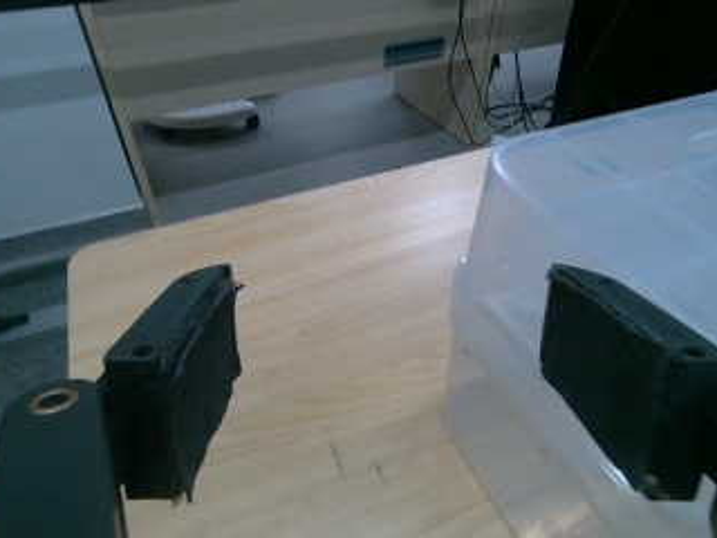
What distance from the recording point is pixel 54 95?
114.3 centimetres

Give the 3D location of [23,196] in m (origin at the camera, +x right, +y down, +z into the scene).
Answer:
(-0.892, -0.194, 1.253)

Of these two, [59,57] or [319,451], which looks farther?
[59,57]

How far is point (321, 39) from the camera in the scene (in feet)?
4.54

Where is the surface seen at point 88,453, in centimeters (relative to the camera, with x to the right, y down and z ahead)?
(-3.1, 2.1, 5.4)

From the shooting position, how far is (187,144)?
1837mm

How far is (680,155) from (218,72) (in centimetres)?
130.9

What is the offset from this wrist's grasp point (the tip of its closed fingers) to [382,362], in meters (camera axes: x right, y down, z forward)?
(0.011, 0.059, 0.232)

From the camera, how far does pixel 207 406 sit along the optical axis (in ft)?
0.27

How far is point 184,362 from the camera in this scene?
0.07 metres

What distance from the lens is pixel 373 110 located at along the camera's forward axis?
6.756 ft

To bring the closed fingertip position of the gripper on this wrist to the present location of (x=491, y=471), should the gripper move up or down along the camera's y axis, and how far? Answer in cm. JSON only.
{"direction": "down", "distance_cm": 10.2}

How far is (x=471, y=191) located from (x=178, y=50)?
104.4 cm

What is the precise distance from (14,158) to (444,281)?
1253mm

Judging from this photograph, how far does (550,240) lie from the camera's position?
177mm

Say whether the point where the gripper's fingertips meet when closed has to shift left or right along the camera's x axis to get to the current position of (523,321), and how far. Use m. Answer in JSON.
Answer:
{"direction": "right", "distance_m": 0.062}

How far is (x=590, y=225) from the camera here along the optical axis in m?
0.18

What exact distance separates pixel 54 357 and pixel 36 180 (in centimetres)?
49.3

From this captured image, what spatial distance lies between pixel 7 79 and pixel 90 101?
0.571 ft

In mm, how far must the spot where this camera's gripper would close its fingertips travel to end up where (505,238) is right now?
101

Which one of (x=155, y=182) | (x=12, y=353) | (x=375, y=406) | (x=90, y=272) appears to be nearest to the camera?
(x=375, y=406)

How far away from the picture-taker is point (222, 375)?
0.09m

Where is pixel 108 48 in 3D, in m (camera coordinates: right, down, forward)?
(-0.613, -0.541, 1.161)

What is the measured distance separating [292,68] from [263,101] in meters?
0.78

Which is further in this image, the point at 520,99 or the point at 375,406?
the point at 520,99

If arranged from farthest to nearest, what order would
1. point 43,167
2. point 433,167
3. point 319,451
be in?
point 43,167
point 433,167
point 319,451

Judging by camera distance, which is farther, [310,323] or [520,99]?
[520,99]
